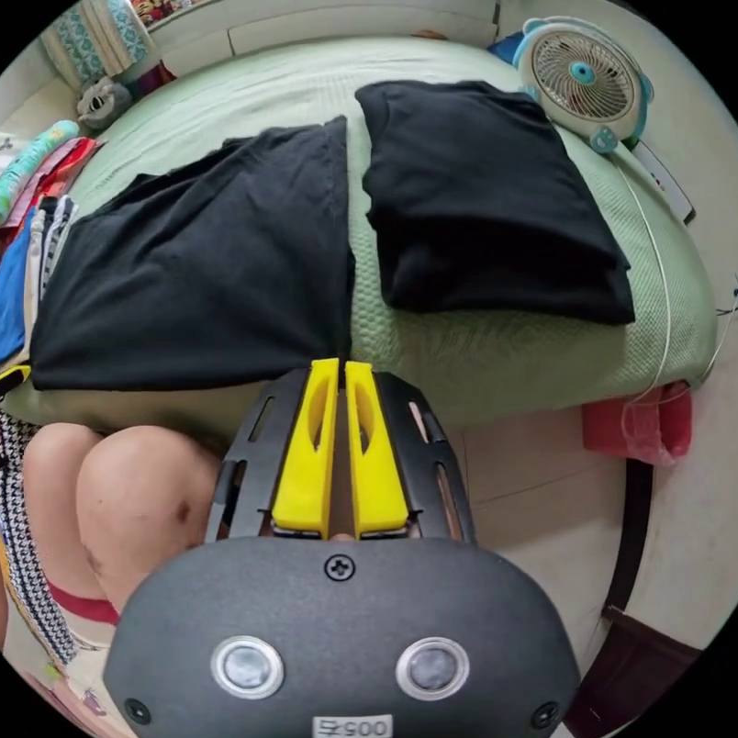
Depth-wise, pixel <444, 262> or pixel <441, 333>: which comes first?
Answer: Pixel <444, 262>
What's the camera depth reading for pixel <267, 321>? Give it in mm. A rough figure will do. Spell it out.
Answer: One hundred eighty-eight millimetres
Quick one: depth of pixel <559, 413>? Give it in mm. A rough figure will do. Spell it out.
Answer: Six hundred twenty-nine millimetres
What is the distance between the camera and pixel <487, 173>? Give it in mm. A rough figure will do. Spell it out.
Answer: One hundred sixty-six millimetres
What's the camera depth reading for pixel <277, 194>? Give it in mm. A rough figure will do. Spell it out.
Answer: Two hundred thirteen millimetres
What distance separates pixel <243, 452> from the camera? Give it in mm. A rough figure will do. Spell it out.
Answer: Seventy-three millimetres
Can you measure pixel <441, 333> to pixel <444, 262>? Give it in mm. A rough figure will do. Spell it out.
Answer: Fifty-six millimetres
